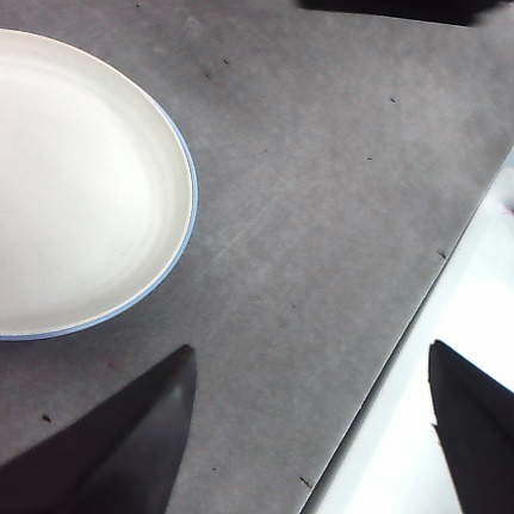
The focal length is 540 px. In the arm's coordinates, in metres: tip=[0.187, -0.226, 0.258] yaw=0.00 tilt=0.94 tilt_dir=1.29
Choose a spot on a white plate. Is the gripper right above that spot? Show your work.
White plate: pixel (62, 180)
Where the gripper would land: (174, 475)
Error right in the picture: about -0.095 m
Error up in the picture: about 0.166 m
Picture right, in the arm's axes = (cos(yaw), sin(yaw)) = (cos(0.00), sin(0.00)) = (1.000, 0.000)
Picture up, in the arm's axes = (-sin(yaw), cos(yaw)) = (0.000, 1.000)
Move = error right * picture right + error up * picture up = -0.095 * (1.000, 0.000) + 0.166 * (0.000, 1.000) = (-0.095, 0.166) m
Target = tip + move = (0.187, -0.226) + (-0.095, 0.166) = (0.092, -0.060) m
Distance to move = sqrt((-0.095)^2 + 0.166^2) = 0.191 m
Lined up (within 0.02 m)? 0.191 >= 0.02, so no
